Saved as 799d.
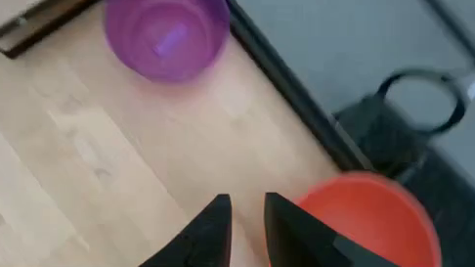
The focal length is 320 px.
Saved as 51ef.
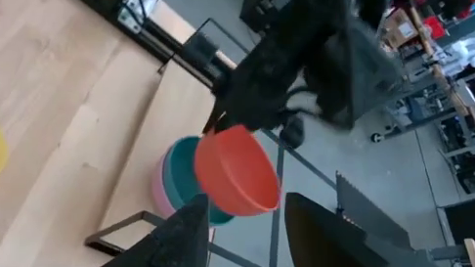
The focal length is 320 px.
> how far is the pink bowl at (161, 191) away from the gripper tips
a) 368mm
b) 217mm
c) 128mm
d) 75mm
a)
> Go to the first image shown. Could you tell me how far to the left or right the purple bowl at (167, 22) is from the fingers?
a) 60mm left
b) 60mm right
a)
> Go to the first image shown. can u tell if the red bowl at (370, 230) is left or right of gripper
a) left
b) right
b)
